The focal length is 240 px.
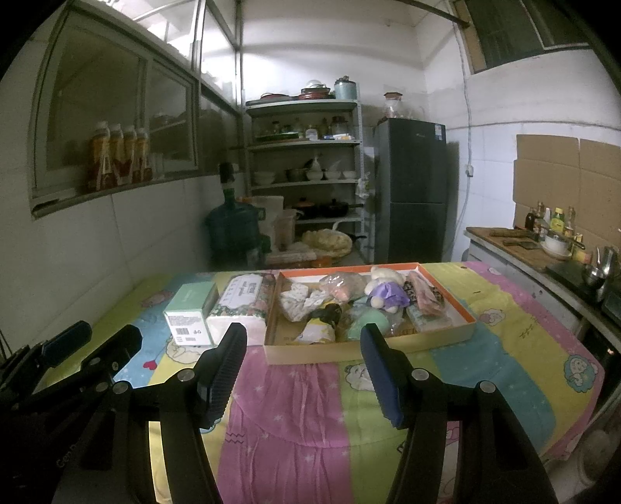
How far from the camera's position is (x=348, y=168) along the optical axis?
2.19 m

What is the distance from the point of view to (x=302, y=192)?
2.24 m

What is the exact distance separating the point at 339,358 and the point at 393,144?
6.208 feet

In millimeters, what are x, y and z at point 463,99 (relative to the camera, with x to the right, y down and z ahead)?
(1402, -1471, 1395)

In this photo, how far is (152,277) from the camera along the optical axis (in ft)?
1.94

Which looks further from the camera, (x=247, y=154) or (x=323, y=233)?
(x=247, y=154)

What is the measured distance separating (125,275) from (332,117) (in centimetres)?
227.3

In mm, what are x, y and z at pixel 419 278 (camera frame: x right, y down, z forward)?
(184, 22, 357)

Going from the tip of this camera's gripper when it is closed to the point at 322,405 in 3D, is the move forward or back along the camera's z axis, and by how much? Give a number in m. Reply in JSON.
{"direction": "forward", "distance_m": 0.100}

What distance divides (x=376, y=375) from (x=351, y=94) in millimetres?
2241

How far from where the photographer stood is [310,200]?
7.436 ft

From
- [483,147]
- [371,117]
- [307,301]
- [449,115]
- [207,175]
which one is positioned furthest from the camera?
[371,117]

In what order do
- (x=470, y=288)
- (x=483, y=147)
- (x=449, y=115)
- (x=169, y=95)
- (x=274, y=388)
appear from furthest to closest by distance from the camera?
(x=449, y=115) > (x=483, y=147) > (x=169, y=95) > (x=470, y=288) > (x=274, y=388)

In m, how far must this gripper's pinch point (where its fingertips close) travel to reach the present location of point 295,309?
0.24

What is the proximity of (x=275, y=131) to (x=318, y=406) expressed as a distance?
233.6 centimetres

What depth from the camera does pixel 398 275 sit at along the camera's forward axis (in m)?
0.37

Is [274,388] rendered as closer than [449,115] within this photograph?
Yes

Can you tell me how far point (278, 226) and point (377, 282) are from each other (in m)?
1.26

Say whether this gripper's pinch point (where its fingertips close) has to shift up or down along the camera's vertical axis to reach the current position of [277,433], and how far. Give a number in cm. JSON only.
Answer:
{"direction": "down", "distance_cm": 13.5}

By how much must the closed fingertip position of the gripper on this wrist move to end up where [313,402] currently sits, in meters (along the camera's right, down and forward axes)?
(0.008, 0.117, 0.106)

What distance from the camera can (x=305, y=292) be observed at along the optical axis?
407 millimetres

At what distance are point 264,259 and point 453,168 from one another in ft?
6.58

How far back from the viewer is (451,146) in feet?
5.95

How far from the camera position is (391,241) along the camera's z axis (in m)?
2.02

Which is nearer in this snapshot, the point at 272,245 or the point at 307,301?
the point at 307,301

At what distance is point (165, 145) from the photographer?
0.84 m

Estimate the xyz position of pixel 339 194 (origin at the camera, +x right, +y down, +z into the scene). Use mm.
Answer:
(330, -689, 2272)
